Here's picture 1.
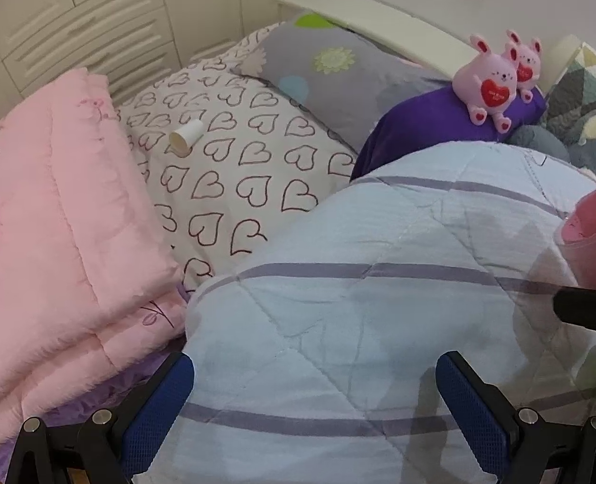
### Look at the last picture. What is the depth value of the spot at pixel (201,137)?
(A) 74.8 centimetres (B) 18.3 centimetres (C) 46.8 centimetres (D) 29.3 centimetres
(A)

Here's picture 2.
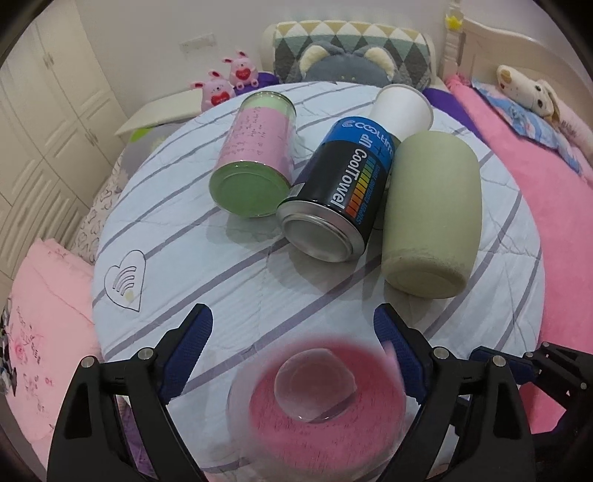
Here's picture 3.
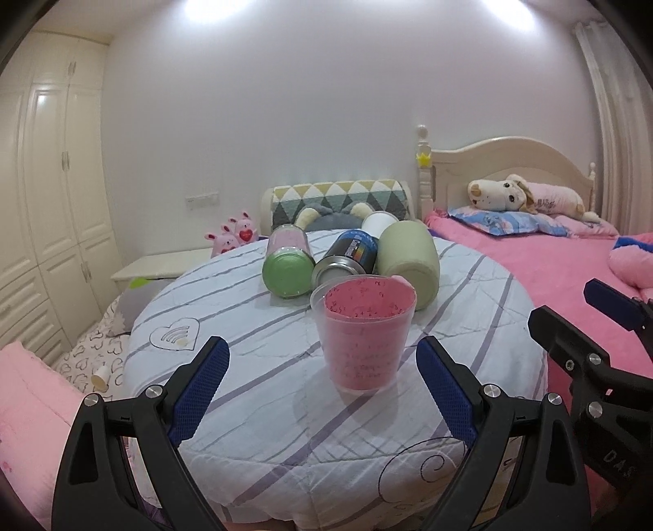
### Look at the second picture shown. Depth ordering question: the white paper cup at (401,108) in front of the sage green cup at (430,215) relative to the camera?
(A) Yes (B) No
(B)

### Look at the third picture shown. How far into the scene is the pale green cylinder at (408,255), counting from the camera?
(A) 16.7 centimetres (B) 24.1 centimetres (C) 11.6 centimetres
(B)

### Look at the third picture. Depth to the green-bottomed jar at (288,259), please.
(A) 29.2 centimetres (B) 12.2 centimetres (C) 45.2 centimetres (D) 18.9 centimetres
(A)

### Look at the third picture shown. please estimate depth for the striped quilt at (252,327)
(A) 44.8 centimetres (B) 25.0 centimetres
(B)

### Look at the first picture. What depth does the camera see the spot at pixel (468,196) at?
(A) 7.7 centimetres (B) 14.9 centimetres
(B)

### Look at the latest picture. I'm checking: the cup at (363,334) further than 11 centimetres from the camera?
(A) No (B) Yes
(B)

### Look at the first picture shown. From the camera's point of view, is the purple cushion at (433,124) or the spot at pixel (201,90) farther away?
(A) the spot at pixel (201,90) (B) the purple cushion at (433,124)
(A)

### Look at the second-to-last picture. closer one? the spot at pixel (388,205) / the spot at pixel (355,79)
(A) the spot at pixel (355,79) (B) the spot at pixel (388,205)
(B)

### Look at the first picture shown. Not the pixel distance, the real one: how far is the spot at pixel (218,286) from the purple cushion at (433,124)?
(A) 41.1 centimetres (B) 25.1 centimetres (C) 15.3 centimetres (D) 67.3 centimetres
(A)

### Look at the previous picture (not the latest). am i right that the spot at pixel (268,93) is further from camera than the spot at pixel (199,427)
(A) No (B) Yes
(B)

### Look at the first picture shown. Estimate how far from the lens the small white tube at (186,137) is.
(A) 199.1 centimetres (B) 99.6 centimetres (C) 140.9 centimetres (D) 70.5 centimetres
(D)

